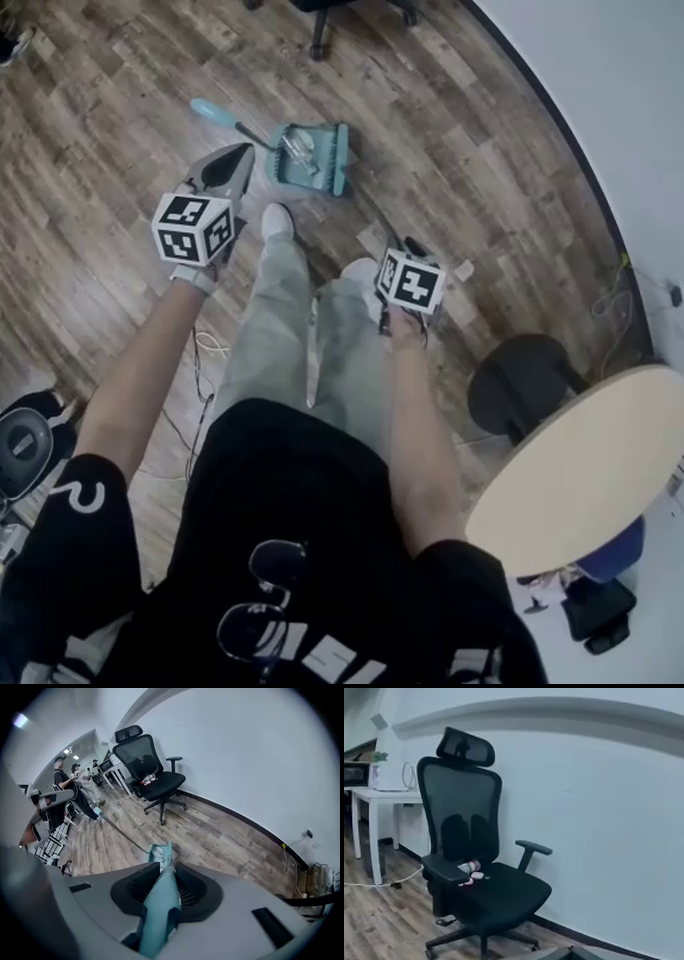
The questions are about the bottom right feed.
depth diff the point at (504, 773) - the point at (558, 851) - 20.7 cm
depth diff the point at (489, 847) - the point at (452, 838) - 18.3 cm
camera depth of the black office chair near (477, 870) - 104.4 cm
